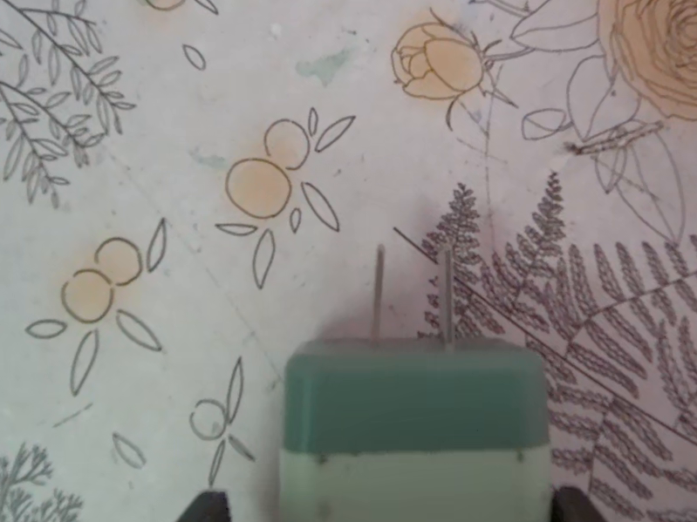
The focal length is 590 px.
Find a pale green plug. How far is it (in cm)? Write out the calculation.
Location: (412, 517)
Edges: (283, 512), (549, 512)
Size in pixels = 549 - 283 = 266 px
Physical size ≈ 4.0 cm
Distance from the camera = focal length · physical size / size in pixels = 590 · 4.0 / 266 = 8.9 cm
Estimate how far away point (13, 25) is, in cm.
11.8
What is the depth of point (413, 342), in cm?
11.4
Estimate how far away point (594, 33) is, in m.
0.127
